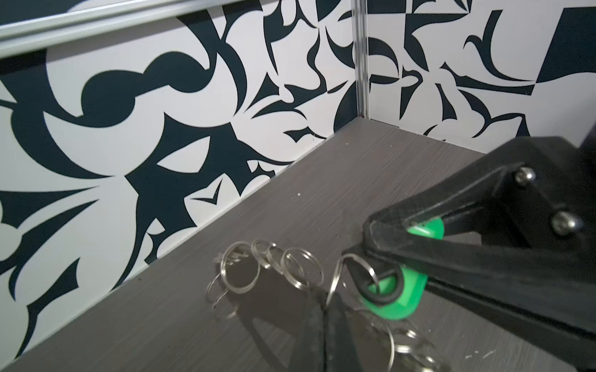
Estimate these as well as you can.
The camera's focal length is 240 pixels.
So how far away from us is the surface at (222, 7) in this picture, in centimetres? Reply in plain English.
Looking through the camera, the surface at (222, 7) is about 48.6 cm away.
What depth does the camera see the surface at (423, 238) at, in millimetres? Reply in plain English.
The z-distance from the camera to the surface at (423, 238) is 85 mm.
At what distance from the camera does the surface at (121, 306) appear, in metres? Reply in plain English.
From the lens, the surface at (121, 306) is about 0.498 m away.
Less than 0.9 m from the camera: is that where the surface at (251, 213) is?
yes
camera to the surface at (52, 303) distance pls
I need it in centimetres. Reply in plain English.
The range from the camera to the surface at (52, 303) is 50.4 cm.
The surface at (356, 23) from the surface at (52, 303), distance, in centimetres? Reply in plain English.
The surface at (356, 23) and the surface at (52, 303) are 95.5 cm apart.
